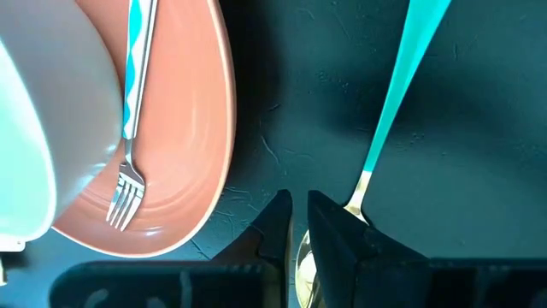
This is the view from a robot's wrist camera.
[INFO] the spot at [43, 59] range from camera: 11.0 centimeters.
[INFO] the fork at [132, 103] range from camera: 16.3 centimeters.
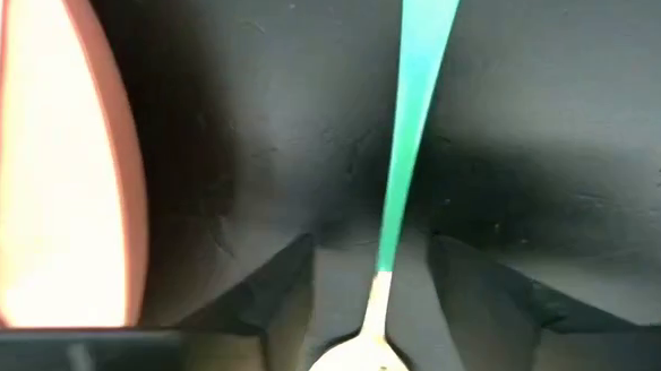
[INFO] the spoon at [401, 197] range from camera: 8.9 centimeters.
[INFO] the spot at [526, 110] range from camera: 7.8 centimeters.
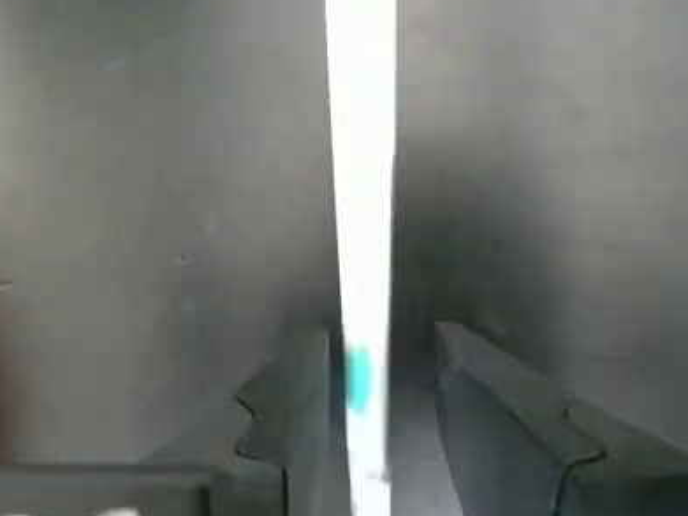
[INFO] the thin white strip at [359, 140] range from camera: 12.0 centimeters.
[INFO] the spot at [602, 25] range from camera: 11.6 centimeters.
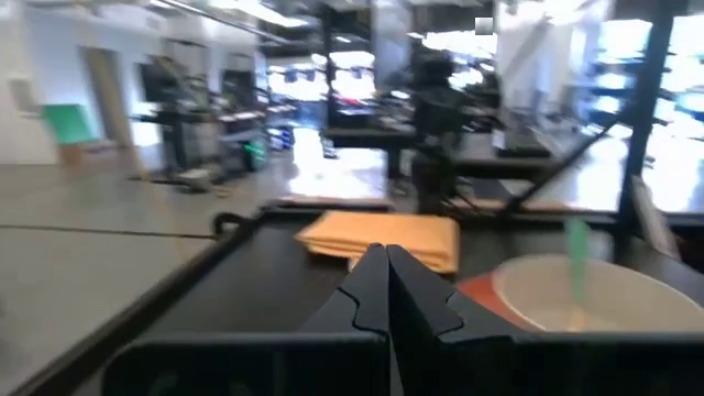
[INFO] the spot at [33, 147] range from camera: 440.7 centimeters.
[INFO] the yellow cloth at [385, 233] range from camera: 61.2 centimeters.
